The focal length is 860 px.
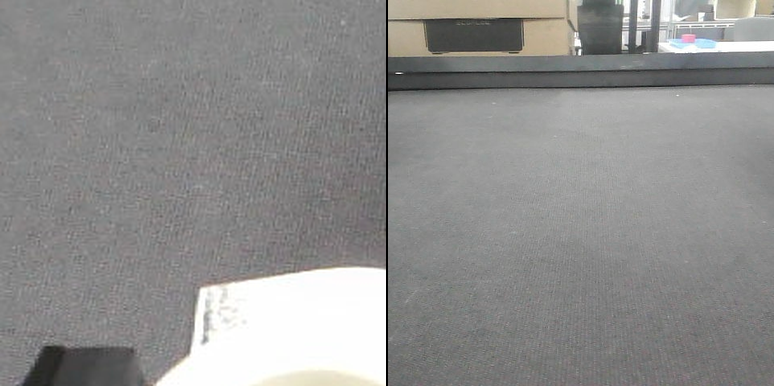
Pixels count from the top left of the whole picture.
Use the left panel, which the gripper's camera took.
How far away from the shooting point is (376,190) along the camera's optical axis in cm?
43.2

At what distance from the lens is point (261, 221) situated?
1.421 ft

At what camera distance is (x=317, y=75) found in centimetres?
46.6

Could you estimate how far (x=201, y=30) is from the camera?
488 millimetres

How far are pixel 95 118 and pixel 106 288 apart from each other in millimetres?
95

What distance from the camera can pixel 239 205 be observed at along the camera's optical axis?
438 millimetres

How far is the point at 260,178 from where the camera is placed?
1.455 ft

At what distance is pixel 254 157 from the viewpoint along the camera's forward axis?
0.449m

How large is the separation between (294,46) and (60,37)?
0.131 metres

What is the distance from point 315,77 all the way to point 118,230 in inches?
5.26

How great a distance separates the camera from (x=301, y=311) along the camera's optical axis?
12.3cm

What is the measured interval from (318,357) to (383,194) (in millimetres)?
340

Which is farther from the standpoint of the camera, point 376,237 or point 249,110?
point 249,110

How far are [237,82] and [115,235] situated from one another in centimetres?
10.7

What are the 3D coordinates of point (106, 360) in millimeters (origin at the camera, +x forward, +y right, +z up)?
(109, -10, -21)

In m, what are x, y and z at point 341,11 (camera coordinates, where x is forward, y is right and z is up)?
(0.483, 0.084, 0.104)

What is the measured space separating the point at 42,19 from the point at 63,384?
0.421 m

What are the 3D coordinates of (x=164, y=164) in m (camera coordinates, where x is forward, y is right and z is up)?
(0.454, -0.015, 0.015)

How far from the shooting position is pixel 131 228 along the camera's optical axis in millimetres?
440
